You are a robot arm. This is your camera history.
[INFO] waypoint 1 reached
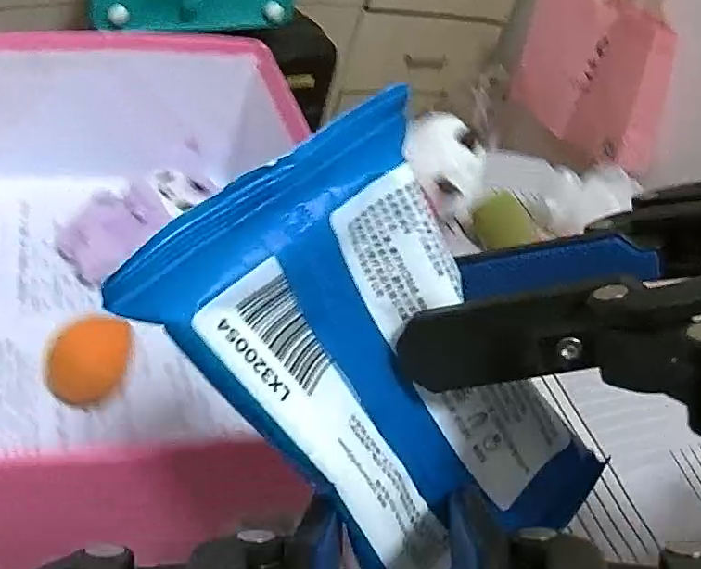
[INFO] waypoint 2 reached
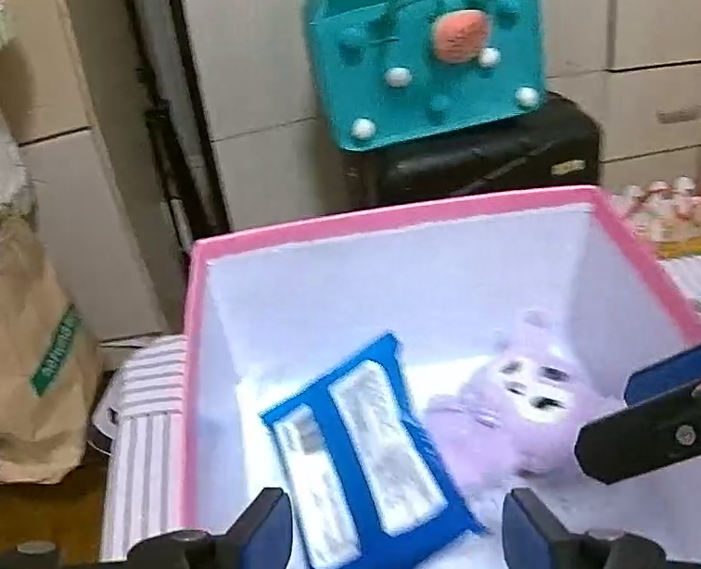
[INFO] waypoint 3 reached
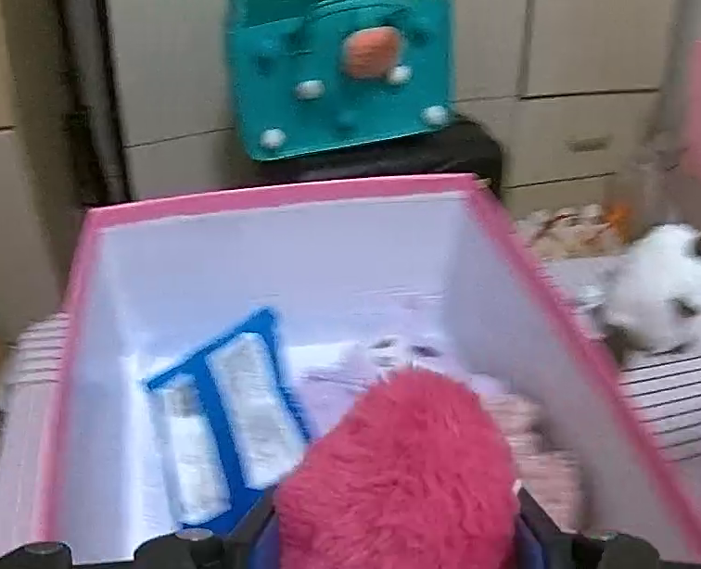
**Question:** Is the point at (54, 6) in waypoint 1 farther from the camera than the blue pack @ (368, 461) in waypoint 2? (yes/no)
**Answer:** Yes.

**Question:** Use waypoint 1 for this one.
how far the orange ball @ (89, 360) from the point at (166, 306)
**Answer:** 205mm.

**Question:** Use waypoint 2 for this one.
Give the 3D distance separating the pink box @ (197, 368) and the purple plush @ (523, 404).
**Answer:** 153mm.

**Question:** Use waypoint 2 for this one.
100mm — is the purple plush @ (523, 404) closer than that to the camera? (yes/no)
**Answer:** No.

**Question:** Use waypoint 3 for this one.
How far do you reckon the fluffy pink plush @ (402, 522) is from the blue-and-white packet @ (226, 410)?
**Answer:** 223mm.

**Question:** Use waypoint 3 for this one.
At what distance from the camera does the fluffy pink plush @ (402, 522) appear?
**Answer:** 128mm.

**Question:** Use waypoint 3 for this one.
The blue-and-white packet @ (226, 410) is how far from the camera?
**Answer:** 338mm.

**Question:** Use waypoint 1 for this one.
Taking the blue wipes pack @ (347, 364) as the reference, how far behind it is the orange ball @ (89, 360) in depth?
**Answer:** 165mm.

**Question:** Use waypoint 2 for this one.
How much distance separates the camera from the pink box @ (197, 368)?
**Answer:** 280mm.

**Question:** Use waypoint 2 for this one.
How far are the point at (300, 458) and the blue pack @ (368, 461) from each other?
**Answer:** 39mm.

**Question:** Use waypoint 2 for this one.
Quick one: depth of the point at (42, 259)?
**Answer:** 1039mm.

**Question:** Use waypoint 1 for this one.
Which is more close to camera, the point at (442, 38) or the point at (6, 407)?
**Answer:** The point at (6, 407).

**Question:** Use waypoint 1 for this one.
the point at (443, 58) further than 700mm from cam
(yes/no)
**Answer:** Yes.

